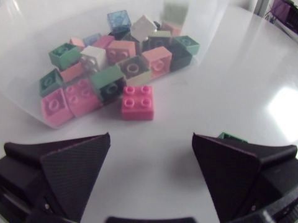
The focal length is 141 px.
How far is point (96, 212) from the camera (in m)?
0.09
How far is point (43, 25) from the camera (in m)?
0.31
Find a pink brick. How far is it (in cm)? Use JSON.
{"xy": [138, 101], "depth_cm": 13.7}
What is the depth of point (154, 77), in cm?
17.3
